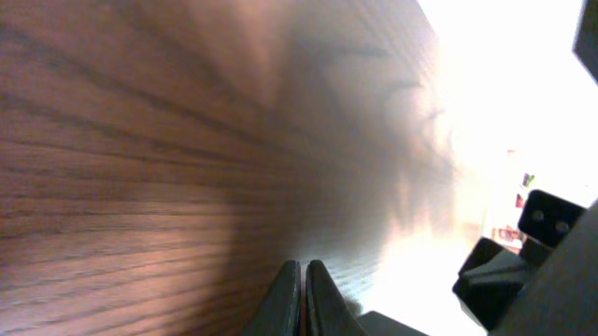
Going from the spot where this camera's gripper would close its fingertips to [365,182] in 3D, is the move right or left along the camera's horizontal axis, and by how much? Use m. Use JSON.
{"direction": "right", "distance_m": 0.053}

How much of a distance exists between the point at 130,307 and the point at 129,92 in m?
0.075

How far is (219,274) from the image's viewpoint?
137 mm

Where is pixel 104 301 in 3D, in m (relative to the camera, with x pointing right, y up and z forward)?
(-0.065, -0.044, 0.099)

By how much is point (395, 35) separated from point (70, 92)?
0.239m

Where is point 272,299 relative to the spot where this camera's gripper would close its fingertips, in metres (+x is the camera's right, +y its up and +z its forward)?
(-0.005, 0.004, -0.027)

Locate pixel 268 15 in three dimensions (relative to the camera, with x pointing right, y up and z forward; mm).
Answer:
(-15, 70, 139)

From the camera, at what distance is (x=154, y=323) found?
11.5cm

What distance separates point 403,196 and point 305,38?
218 millimetres

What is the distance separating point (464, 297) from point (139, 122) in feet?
0.722

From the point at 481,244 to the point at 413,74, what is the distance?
0.563 feet

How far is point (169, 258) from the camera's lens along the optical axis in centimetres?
11.7

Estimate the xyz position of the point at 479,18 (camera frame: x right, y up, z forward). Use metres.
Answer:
(0.208, 0.175, 0.350)

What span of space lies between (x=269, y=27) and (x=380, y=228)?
20.8 cm

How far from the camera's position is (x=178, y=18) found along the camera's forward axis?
0.106 m

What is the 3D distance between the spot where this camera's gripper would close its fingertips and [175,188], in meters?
0.057

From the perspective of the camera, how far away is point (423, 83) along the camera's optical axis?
1.068 feet

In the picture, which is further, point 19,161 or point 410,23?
point 410,23

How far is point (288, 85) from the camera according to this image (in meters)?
0.157

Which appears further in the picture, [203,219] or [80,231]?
[203,219]

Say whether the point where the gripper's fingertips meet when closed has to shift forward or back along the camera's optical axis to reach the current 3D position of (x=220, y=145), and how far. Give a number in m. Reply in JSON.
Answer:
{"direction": "forward", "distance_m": 0.033}

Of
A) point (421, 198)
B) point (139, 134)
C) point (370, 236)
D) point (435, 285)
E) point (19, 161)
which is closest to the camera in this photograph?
point (19, 161)

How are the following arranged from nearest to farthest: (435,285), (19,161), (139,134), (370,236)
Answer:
(19,161) < (139,134) < (370,236) < (435,285)

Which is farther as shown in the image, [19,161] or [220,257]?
[220,257]

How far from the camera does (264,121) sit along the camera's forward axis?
14.7 centimetres

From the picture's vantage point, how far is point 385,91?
25.3cm

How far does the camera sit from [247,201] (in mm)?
145
